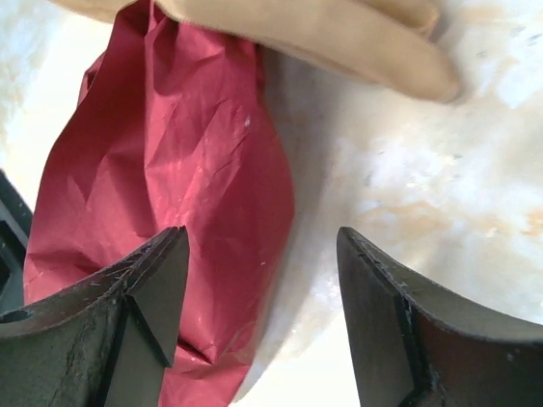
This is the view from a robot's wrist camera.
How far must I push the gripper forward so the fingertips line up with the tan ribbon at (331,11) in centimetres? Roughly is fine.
Roughly 7 centimetres
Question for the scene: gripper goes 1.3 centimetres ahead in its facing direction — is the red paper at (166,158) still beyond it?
Yep
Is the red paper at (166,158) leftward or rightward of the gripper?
Left
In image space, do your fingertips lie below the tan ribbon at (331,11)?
Yep
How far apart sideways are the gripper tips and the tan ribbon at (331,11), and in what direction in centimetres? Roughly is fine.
3 centimetres right
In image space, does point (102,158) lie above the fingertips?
Yep
